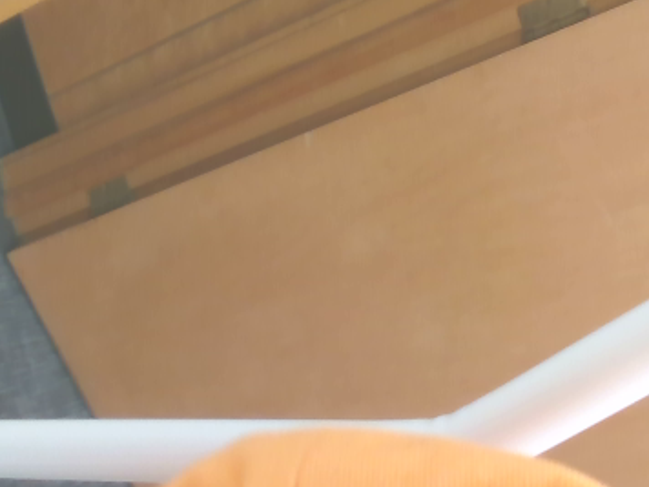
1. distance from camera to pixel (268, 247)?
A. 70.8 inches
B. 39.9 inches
A
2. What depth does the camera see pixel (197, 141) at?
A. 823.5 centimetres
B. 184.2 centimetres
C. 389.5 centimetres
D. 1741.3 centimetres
B
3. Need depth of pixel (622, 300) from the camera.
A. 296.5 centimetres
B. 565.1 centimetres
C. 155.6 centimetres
C
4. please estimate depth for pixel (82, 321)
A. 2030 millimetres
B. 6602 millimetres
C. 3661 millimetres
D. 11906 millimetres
A
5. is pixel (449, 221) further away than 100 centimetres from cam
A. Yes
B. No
A
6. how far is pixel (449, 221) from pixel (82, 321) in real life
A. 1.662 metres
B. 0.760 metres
B
